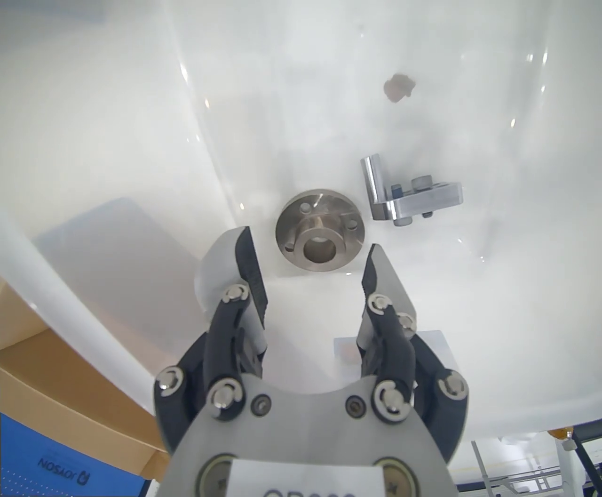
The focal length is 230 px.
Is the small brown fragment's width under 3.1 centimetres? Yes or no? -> Yes.
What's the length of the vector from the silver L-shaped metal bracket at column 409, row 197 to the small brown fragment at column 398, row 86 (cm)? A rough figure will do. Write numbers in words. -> Five centimetres.
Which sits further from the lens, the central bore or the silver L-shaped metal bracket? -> The central bore.
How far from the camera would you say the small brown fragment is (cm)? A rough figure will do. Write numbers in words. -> Ten centimetres.
